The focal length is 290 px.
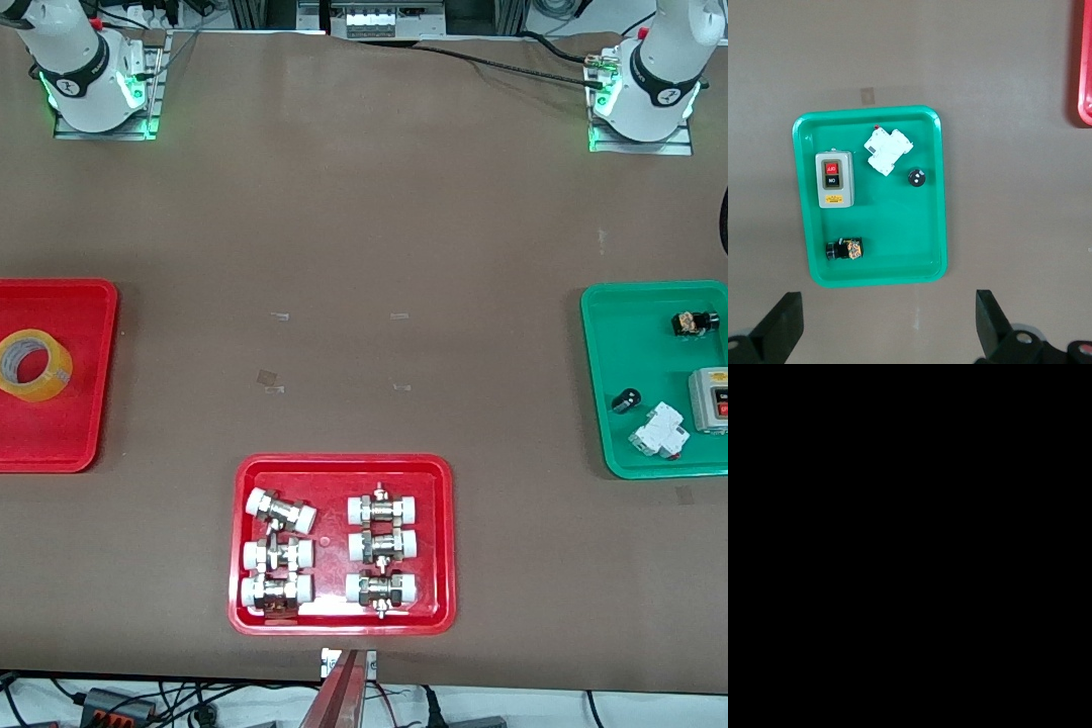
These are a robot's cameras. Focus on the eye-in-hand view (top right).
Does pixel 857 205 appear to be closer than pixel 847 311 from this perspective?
Yes

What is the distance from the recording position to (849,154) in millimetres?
520

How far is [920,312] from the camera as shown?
0.60m

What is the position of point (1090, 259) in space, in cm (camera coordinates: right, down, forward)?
(36.4, 15.7, 58.8)

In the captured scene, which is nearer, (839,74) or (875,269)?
(839,74)

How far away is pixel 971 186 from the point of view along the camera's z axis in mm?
561

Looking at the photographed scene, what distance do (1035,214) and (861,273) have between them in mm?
360

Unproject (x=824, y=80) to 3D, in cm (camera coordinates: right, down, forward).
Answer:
(-15.3, -18.2, 52.8)

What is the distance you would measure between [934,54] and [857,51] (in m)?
0.14

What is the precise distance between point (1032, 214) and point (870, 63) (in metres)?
0.42

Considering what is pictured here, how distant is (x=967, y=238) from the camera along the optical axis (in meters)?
0.58

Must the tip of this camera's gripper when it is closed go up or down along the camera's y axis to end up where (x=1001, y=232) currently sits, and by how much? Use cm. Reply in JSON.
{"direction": "down", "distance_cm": 3.5}

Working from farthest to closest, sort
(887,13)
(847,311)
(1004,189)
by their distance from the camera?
(847,311) > (1004,189) > (887,13)

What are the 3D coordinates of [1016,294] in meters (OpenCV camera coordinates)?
(0.219, 0.232, 0.599)

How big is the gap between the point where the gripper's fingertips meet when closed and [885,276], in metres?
0.42

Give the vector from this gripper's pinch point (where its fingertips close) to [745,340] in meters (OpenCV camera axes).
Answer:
(-0.050, -0.006, -0.057)

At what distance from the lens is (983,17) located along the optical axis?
513mm

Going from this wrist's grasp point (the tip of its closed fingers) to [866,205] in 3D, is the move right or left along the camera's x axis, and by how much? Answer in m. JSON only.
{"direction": "left", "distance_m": 0.072}

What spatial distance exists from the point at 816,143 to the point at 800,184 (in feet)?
0.27

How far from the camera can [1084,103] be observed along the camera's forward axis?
52.1 cm

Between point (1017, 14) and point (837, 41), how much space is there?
31.8cm

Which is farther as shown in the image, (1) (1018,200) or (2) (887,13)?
(1) (1018,200)

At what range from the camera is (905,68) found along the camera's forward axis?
52.6 centimetres

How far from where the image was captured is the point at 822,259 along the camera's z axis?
22.34 inches

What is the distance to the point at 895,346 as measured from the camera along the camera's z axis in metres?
0.62

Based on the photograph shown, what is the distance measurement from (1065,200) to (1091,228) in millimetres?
83

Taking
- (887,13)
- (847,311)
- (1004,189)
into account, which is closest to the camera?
(887,13)
